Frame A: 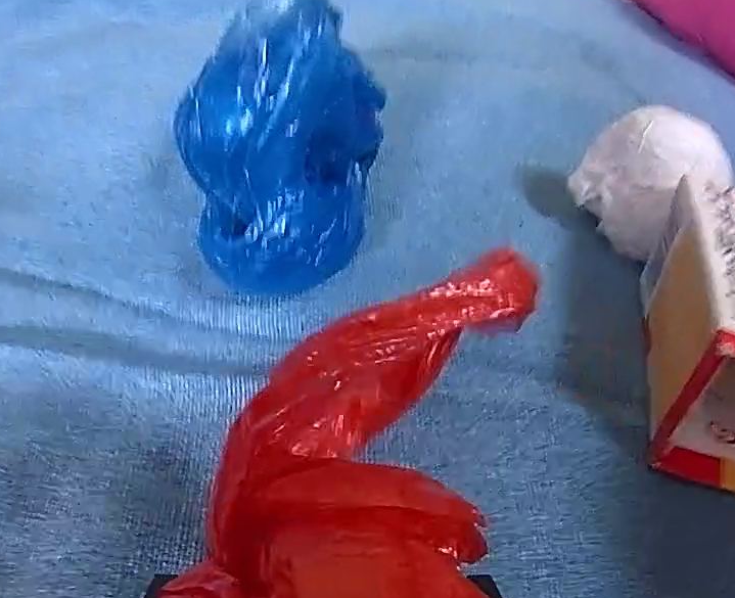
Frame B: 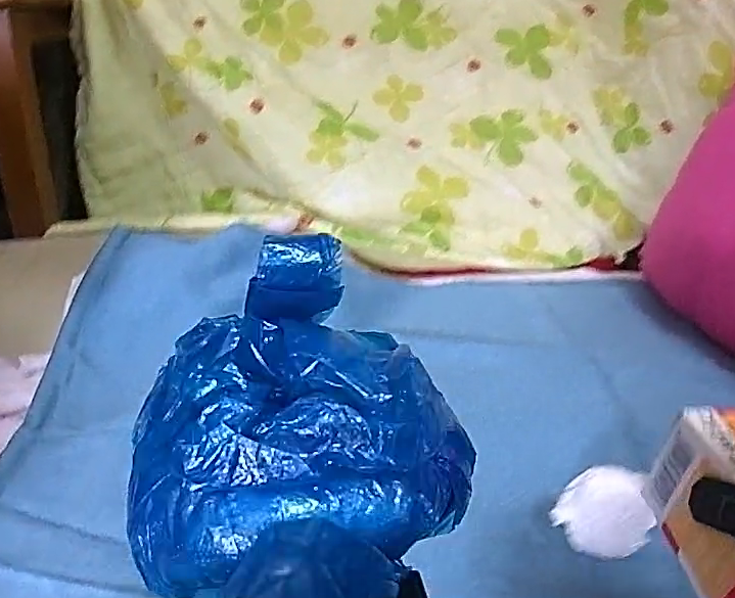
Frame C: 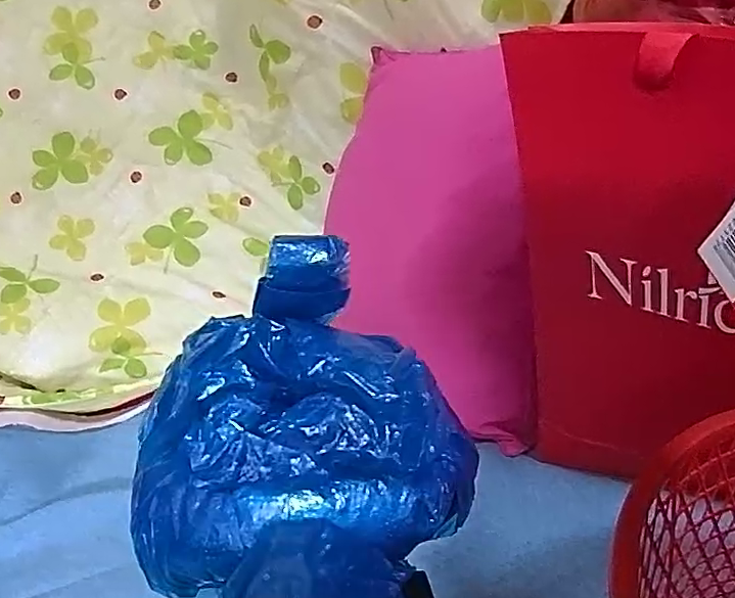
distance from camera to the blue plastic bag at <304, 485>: 94mm
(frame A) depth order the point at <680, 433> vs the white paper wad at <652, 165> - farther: the white paper wad at <652, 165>
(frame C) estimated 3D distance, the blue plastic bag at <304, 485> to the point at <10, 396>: 769mm
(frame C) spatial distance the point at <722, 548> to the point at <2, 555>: 604mm
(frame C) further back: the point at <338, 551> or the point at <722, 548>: the point at <722, 548>
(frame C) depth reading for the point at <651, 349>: 369mm
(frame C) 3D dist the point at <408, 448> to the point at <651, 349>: 314mm
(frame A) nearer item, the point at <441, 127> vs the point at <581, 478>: the point at <581, 478>
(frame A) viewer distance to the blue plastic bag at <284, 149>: 161mm
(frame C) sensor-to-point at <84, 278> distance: 879mm
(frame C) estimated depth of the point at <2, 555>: 497mm
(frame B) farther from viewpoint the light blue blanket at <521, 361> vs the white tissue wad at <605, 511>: the light blue blanket
